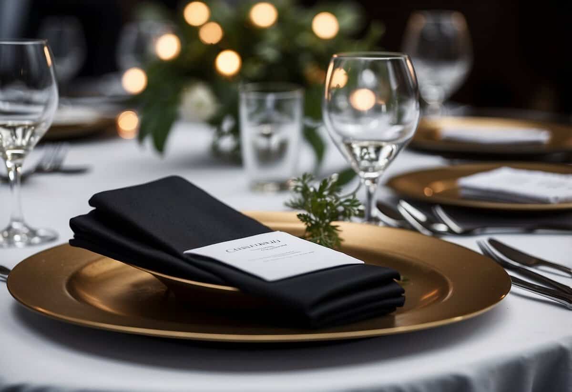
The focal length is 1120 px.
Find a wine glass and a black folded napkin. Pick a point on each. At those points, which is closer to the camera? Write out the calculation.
Wine glass: at (370, 112), depth: about 93.8 cm
Black folded napkin: at (211, 222), depth: about 79.4 cm
Compare the depths: 79.4 < 93.8
Answer: black folded napkin
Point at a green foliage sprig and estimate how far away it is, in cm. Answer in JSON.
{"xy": [323, 208], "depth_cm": 84.2}
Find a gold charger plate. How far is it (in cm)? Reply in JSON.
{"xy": [165, 315], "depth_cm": 71.4}
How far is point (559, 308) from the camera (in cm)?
75.9
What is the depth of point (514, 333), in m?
0.716
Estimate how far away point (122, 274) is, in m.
0.795
